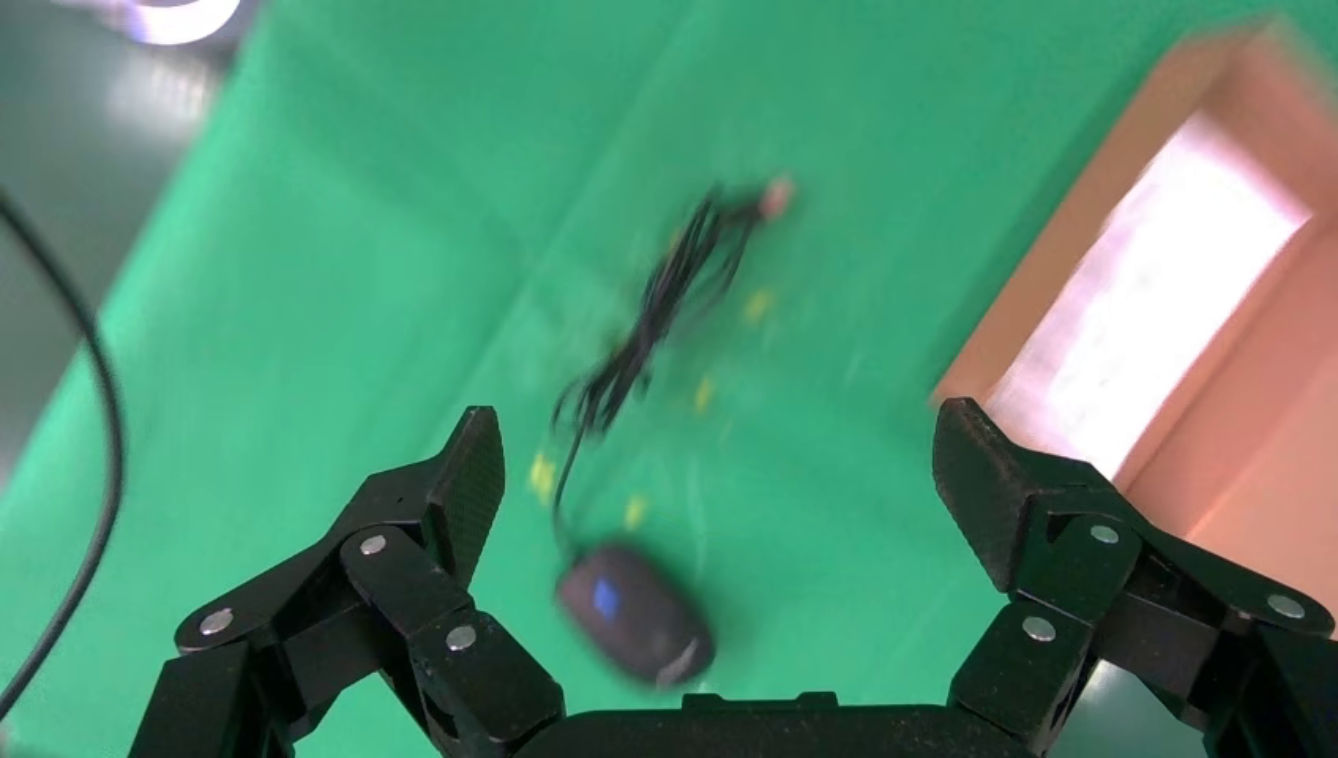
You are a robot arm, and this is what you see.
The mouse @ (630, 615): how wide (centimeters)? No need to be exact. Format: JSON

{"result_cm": 6}

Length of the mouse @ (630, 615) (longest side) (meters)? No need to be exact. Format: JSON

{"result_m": 0.10}

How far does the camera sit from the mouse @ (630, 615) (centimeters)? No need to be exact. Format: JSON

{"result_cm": 38}

